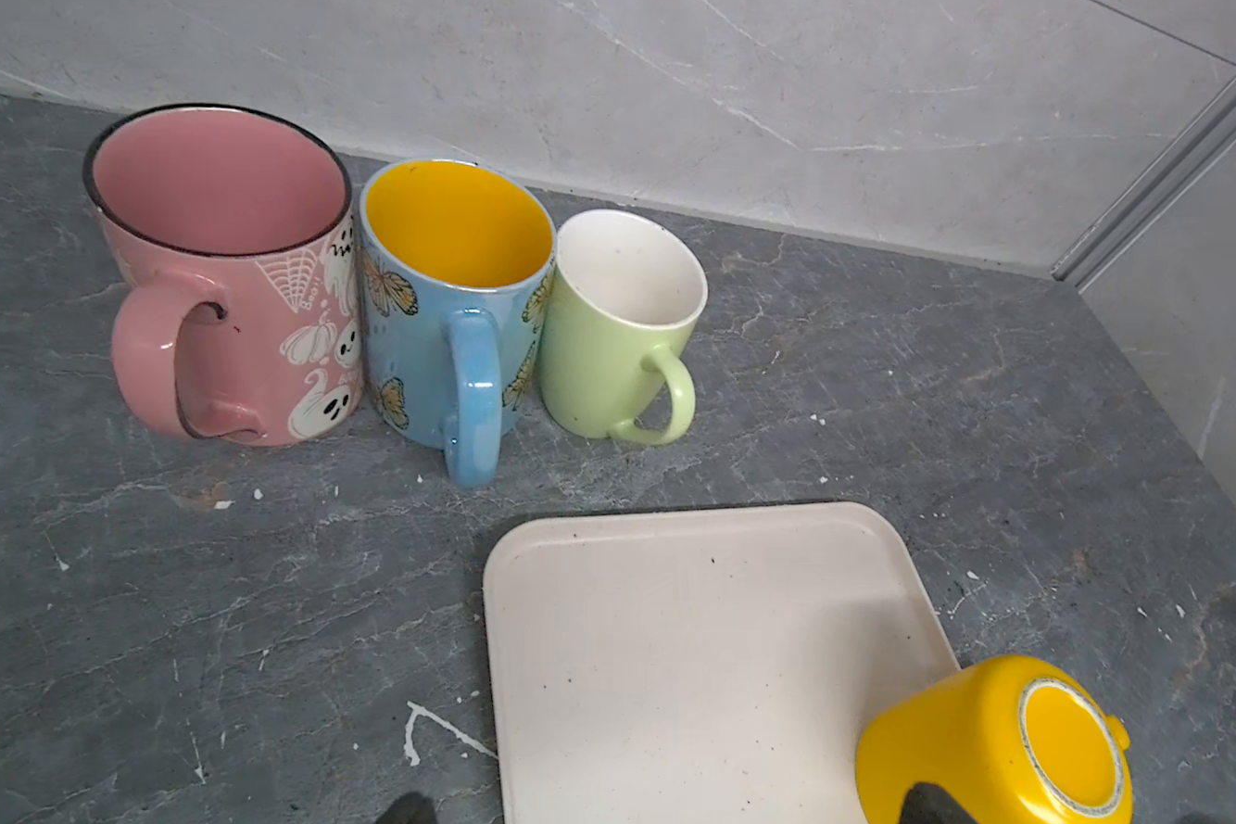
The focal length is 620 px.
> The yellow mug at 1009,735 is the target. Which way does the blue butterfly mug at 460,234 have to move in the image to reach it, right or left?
right
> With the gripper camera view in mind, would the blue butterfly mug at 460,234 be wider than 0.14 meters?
nope
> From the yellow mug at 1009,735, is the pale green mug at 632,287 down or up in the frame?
up
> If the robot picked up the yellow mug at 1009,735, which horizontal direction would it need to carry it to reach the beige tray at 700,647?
left
